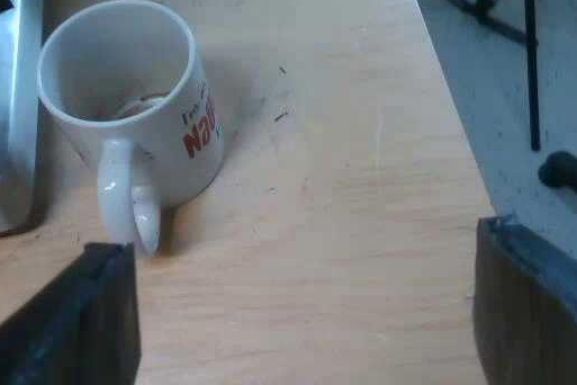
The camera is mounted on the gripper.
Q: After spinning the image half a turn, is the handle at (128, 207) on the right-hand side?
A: yes
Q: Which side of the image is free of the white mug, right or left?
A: right
